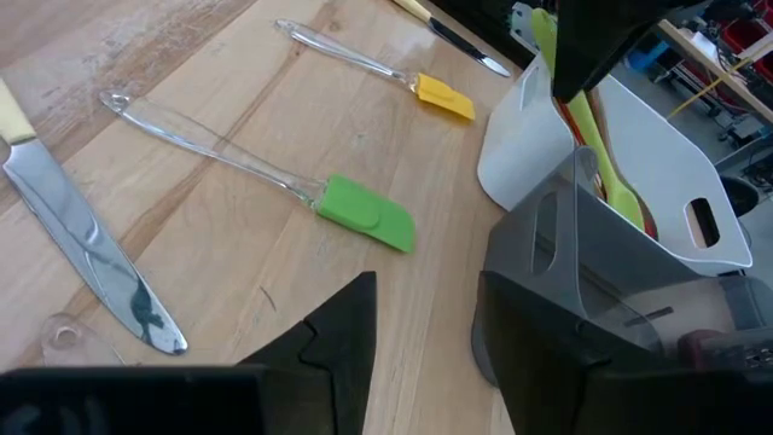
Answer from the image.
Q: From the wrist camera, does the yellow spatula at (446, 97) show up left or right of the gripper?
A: Right
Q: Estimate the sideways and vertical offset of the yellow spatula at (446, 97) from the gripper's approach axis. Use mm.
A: 38 mm right, 36 mm up
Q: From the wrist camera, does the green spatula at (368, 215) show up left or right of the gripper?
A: Left
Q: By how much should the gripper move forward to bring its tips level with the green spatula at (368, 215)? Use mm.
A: 118 mm
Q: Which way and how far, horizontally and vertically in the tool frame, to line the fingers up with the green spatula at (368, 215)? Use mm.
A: 22 mm left, 22 mm down
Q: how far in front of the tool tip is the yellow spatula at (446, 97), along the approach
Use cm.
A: 25.1 cm
